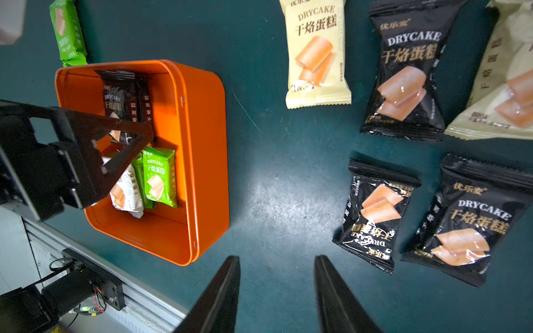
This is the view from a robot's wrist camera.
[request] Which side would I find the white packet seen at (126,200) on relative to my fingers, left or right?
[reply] Pretty sure it's left.
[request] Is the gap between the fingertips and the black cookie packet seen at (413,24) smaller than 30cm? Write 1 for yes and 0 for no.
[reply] 1
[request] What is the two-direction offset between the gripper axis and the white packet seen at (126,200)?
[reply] Shift 197mm left and 65mm down.
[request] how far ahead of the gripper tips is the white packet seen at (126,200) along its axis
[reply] Around 139mm to go.
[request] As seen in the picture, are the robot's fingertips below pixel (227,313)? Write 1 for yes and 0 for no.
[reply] 0.
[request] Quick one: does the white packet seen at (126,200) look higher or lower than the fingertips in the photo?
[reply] The white packet seen at (126,200) is higher in the photo.
